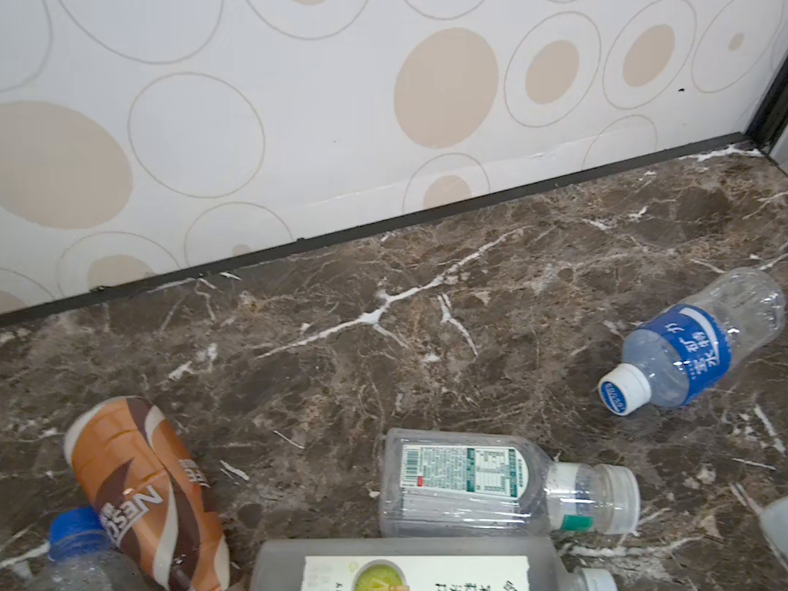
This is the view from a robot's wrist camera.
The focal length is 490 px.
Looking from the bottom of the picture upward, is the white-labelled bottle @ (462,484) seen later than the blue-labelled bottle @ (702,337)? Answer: no
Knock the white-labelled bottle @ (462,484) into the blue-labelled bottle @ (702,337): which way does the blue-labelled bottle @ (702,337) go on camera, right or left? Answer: right
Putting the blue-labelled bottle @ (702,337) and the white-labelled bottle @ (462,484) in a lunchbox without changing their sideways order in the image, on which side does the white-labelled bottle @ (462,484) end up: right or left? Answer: left
